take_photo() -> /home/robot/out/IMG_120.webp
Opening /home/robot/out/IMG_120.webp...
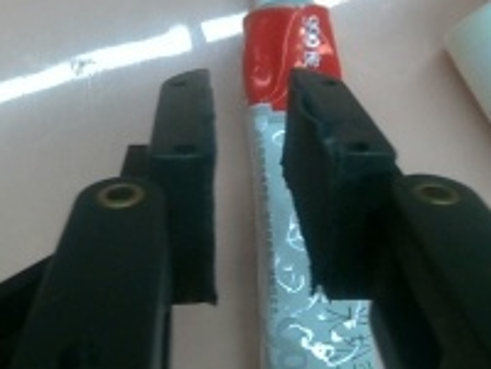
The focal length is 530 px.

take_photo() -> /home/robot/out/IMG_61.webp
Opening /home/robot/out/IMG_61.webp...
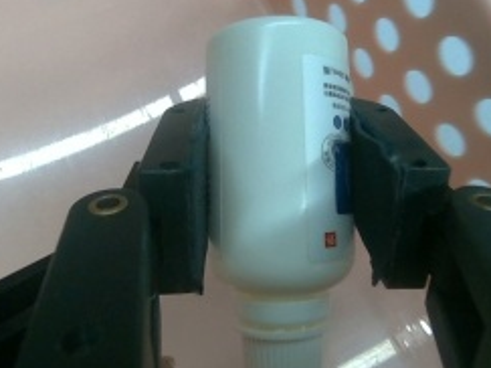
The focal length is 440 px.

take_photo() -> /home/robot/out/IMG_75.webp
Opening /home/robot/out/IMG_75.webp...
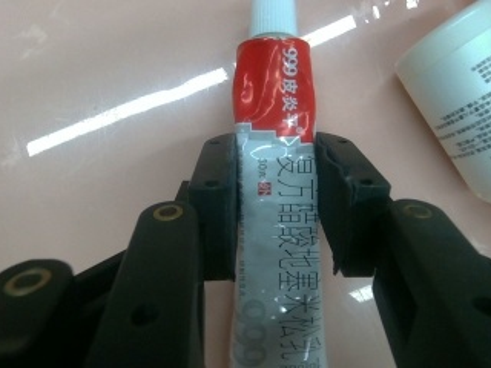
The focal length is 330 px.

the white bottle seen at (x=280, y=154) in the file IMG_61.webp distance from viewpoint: 9.0 centimeters
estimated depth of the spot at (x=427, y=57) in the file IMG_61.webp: 9.8 centimeters
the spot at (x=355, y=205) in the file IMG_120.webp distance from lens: 8.4 centimeters
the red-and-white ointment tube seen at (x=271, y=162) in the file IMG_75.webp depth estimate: 9.3 centimeters
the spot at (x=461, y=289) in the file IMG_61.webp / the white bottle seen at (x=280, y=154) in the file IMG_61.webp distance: 4.1 centimeters
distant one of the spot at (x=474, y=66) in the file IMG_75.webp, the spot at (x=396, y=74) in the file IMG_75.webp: The spot at (x=396, y=74) in the file IMG_75.webp
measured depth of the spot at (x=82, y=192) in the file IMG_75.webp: 11.0 centimeters
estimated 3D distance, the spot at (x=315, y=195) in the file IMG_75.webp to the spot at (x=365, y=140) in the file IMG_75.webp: 3.1 centimeters
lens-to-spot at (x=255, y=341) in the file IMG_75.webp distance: 9.3 centimeters
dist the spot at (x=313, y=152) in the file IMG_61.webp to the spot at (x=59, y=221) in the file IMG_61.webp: 9.4 centimeters
